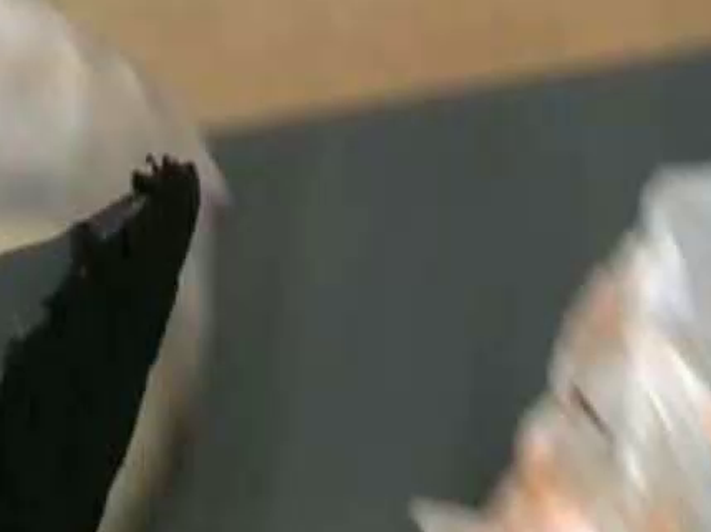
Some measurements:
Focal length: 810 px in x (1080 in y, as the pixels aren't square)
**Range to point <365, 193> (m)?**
0.206 m

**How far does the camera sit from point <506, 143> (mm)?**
205 mm

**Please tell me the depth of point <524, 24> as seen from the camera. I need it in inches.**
9.4 in

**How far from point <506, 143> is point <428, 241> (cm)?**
3.1 cm

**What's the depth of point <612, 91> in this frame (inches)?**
8.2 in

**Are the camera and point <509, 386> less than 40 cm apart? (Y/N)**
Y

